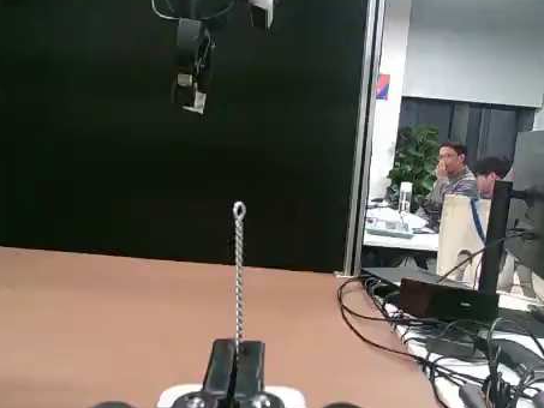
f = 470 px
Which one is deeper in the image, point (43, 172) or point (532, 255)?
point (43, 172)
How much distance separates the camera from point (226, 372)? I need it in feet.
0.4
Where along the depth axis is point (376, 71), counting from the camera? I need it in feet.
4.3
For this image, determine the depth of point (193, 147). I need it in feet.
4.4
Find the distance between point (532, 255) and point (516, 375). I need it in feet.
1.0
